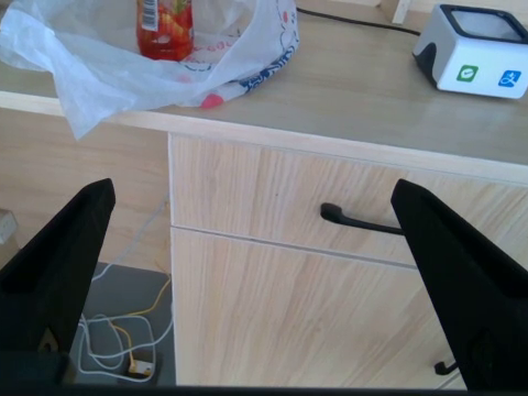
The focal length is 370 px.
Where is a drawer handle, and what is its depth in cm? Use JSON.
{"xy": [331, 210], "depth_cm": 37.8}
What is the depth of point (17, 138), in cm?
101.4
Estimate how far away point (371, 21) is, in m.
0.628
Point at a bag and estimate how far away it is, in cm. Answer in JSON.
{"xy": [67, 37], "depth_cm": 29.1}
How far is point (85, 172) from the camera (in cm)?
106.0
